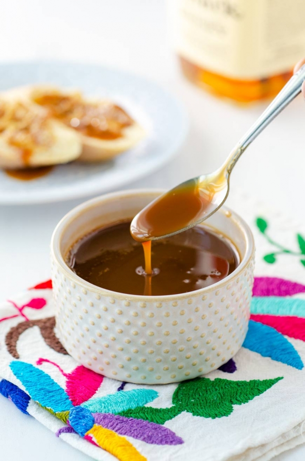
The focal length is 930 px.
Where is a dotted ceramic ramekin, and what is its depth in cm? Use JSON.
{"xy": [149, 318], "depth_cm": 38.2}
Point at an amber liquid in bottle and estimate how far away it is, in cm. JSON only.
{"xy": [233, 83], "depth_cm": 68.8}
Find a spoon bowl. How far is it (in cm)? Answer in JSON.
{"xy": [181, 207], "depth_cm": 43.2}
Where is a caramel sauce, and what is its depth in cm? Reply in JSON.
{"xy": [167, 260], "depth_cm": 42.7}
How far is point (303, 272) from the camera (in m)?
0.467
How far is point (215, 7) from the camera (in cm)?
63.1
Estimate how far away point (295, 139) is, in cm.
64.0
